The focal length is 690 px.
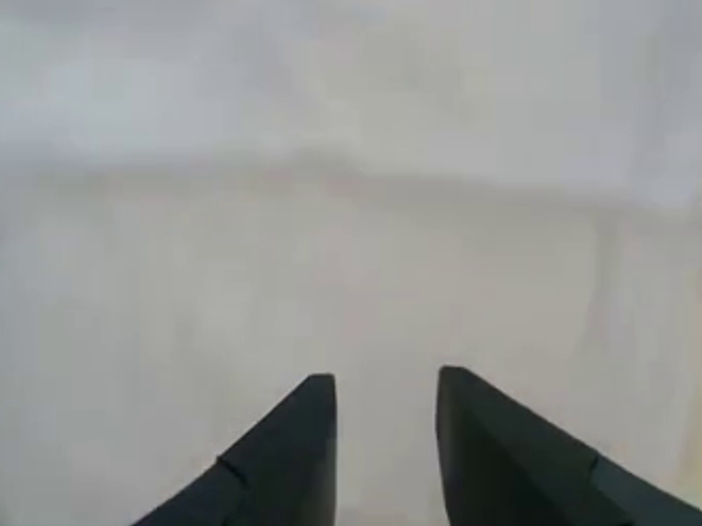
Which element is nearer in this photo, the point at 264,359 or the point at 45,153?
the point at 264,359

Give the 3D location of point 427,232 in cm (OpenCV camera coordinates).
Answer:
(2.0, -0.8, 18.3)

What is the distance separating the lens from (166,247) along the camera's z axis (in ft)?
0.70

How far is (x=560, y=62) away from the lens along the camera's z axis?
17.1 cm

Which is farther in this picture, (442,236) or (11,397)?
(11,397)

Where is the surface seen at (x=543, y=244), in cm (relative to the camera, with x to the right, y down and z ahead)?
(4.7, -0.4, 17.1)

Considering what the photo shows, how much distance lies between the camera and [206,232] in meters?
0.21

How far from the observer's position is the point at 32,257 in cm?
23.6

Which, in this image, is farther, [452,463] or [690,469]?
[690,469]

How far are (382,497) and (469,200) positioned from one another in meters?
0.08

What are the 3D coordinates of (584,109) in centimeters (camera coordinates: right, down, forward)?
(5.6, -3.7, 16.8)

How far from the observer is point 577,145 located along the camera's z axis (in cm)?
16.9

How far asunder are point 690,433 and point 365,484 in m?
0.08

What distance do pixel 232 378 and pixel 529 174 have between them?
0.10 metres

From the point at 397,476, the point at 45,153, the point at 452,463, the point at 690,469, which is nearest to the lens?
the point at 452,463

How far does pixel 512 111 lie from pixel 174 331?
0.12 meters

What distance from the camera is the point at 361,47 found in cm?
19.0

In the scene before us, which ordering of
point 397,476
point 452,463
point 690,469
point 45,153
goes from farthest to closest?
1. point 45,153
2. point 397,476
3. point 690,469
4. point 452,463

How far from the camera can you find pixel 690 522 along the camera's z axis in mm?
61

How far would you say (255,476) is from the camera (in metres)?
0.07

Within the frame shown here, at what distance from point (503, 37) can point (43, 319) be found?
0.17m

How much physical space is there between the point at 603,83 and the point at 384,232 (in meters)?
0.07

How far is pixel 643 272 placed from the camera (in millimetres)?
163
